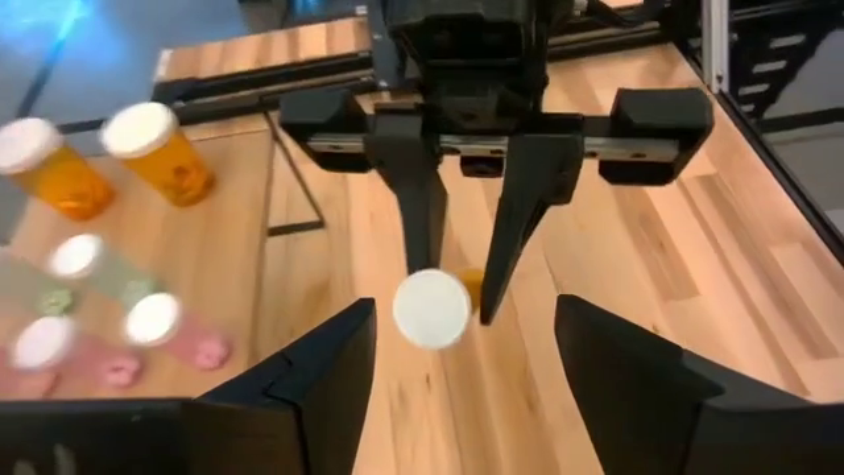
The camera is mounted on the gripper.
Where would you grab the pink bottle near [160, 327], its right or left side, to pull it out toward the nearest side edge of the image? Left
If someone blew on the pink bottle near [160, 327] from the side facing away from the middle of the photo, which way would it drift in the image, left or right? Right
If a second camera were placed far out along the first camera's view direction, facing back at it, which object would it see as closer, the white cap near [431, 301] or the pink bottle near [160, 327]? The pink bottle
